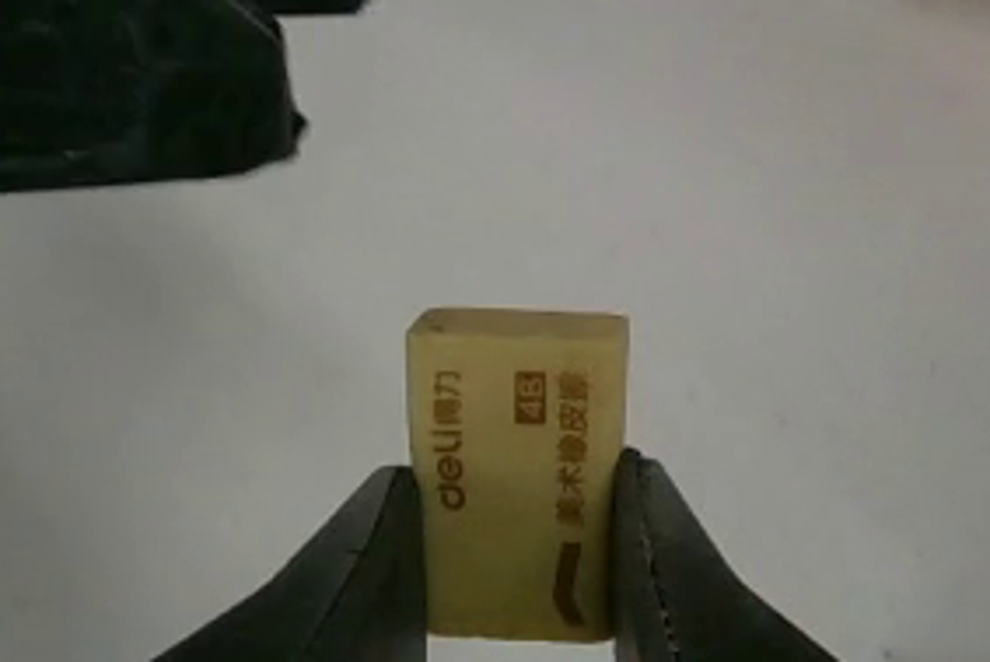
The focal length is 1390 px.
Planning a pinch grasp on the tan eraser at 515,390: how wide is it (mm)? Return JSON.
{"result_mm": 20}
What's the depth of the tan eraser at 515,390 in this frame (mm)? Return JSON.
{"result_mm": 141}
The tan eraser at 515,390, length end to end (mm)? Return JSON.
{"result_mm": 34}
